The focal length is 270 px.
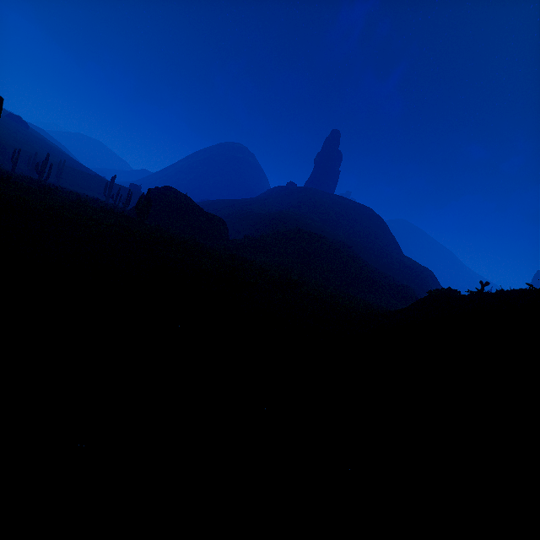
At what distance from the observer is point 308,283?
23.5 metres

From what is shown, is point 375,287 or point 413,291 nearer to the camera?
point 375,287

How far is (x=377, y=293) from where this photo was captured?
116 feet

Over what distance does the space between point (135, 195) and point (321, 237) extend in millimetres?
51042

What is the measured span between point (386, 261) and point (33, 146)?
8517cm

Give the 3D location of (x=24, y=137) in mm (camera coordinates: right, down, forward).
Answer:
(-59235, -32115, 65250)

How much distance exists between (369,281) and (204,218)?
2272cm

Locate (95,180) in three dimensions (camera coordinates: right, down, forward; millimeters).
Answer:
(-41159, -21227, 63781)

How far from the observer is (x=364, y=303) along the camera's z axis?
76.1 feet

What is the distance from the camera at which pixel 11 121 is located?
7169 centimetres

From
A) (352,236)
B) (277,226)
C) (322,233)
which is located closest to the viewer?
(277,226)

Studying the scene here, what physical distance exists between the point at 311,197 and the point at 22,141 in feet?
230

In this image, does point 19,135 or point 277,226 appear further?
point 19,135

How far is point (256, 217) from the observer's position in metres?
55.8

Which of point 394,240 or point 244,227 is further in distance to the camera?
point 394,240

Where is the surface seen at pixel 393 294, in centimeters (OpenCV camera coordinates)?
(1750, 352, 3822)

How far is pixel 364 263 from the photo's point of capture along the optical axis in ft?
146

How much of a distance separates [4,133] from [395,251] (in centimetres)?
9131

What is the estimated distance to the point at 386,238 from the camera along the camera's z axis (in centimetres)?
7119

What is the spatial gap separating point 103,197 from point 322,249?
53.3 meters

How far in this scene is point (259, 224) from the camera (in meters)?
50.8

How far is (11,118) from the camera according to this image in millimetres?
75125

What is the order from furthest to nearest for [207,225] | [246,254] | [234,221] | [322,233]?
[234,221]
[322,233]
[207,225]
[246,254]
